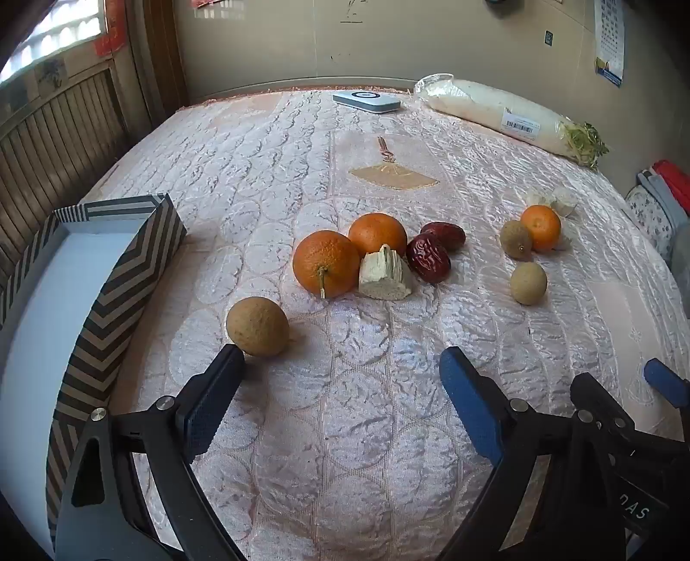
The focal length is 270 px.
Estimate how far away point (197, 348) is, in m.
0.118
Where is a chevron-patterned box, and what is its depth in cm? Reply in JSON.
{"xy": [125, 276], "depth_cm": 10.9}
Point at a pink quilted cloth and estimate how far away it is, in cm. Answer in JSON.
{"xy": [345, 431], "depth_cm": 9.8}
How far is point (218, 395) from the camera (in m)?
0.084
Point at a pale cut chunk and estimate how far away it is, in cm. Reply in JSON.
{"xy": [385, 276], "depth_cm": 11.5}
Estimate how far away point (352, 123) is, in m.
0.284
